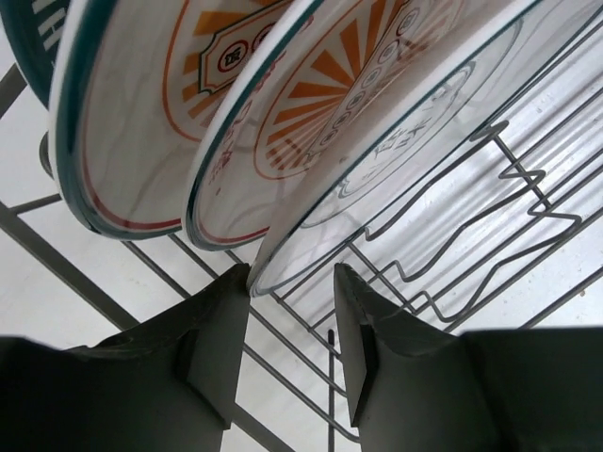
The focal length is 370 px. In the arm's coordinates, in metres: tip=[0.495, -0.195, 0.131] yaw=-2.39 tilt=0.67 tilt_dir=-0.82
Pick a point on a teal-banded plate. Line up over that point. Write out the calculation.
Teal-banded plate: pixel (32, 23)
Going straight down, the gripper lands at: (296, 219)
Gap right in the image: about -0.060 m
Gap up in the image: about 0.079 m
Image right, in the arm's axes = (cos(yaw), sin(yaw)) = (cos(-2.39), sin(-2.39)) = (-0.731, -0.683)
Image up, in the arm's axes = (-sin(yaw), cos(yaw)) = (0.683, -0.731)
Move = gap right * image right + gap up * image up = -0.060 * (-0.731, -0.683) + 0.079 * (0.683, -0.731) = (0.098, -0.017) m
New position = tip + move = (0.495, -0.195) + (0.098, -0.017) = (0.593, -0.212) m
Length of the move = sqrt(0.098^2 + (-0.017)^2) = 0.099 m
Lined up already (within 0.02 m)? 0.099 >= 0.02, so no
